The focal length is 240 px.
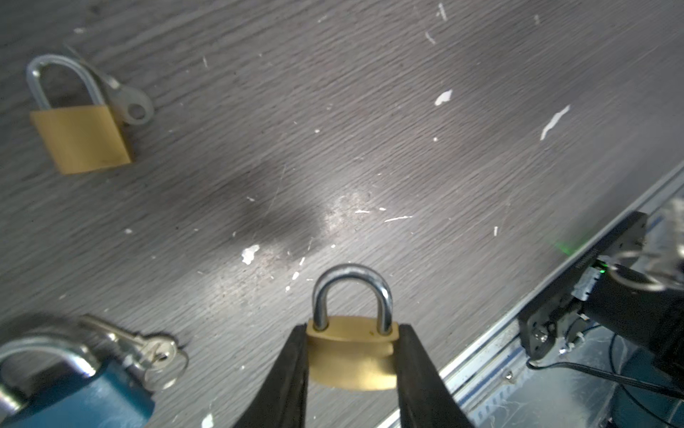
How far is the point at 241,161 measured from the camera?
0.362ft

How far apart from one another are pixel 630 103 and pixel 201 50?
1.125 feet

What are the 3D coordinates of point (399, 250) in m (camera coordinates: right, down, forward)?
(0.033, 0.029, 0.162)

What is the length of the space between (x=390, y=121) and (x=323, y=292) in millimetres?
92

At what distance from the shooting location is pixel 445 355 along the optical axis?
21.9 cm

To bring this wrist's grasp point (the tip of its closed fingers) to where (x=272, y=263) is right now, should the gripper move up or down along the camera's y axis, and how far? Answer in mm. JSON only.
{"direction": "up", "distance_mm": 21}

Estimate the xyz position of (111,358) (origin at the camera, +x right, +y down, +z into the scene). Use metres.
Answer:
(-0.111, 0.067, 0.111)

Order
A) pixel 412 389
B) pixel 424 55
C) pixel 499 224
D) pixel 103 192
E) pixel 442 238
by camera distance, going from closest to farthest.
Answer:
pixel 412 389 → pixel 103 192 → pixel 424 55 → pixel 442 238 → pixel 499 224

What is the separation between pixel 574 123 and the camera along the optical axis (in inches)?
7.74

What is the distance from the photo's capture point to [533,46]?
0.517 ft

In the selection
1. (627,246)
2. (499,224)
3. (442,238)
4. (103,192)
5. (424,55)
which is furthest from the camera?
(627,246)

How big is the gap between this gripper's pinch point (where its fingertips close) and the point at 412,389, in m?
0.032

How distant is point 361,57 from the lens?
0.118 meters

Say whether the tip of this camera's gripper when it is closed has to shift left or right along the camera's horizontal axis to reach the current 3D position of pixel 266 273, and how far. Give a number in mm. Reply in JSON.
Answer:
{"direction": "left", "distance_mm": 45}

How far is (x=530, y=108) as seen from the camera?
173 millimetres

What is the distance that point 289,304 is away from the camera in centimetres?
14.2

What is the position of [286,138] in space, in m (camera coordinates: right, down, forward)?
(-0.031, -0.030, 0.115)

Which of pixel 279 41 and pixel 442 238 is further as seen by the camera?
pixel 442 238

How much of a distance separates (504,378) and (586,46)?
303mm

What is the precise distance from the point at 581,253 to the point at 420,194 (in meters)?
0.240

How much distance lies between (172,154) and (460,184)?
0.544ft

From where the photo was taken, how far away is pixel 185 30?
91 millimetres

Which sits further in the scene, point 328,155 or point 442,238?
point 442,238

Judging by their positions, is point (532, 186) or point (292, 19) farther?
point (532, 186)

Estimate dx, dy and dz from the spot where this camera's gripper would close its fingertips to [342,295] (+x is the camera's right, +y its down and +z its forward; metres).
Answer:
(-0.005, 0.004, 0.061)

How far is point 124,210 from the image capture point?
0.325ft
